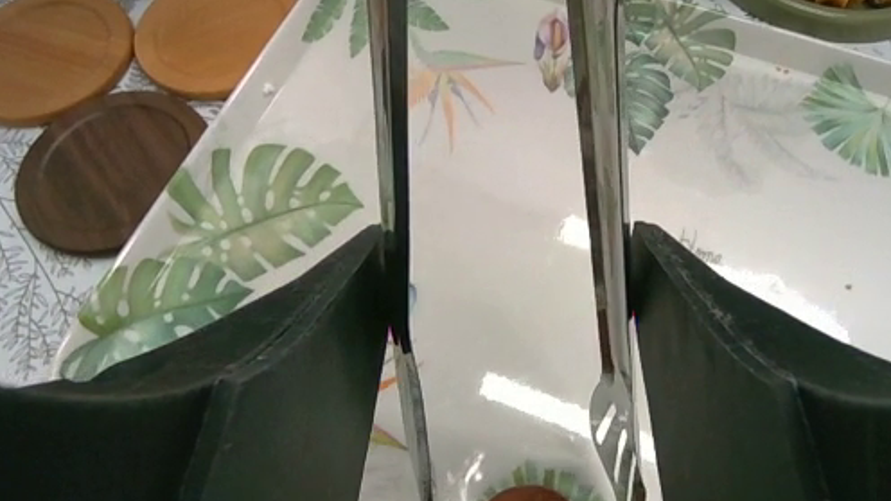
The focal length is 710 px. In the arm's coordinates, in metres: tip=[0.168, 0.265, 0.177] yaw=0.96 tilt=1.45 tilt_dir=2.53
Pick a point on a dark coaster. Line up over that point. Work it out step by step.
Dark coaster: at (92, 175)
Where the gripper would land: (511, 414)
Error right in the picture ≈ -0.198 m
Error up in the picture ≈ 0.103 m
Picture right, in the arm's axes = (cos(yaw), sin(yaw)) = (cos(0.96), sin(0.96)) = (0.574, 0.819)
Picture up, in the arm's axes = (-sin(yaw), cos(yaw)) = (-0.819, 0.574)
Move = error right · picture right + error up · picture up = -0.198 · (0.574, 0.819) + 0.103 · (-0.819, 0.574) = (-0.198, -0.103) m
Target = tip + move = (0.168, 0.265) + (-0.198, -0.103) = (-0.030, 0.162) m
Length of the move = √((-0.198)² + (-0.103)²) = 0.223 m
Lined up before moving (within 0.02 m)? 0.223 ≥ 0.02, so no
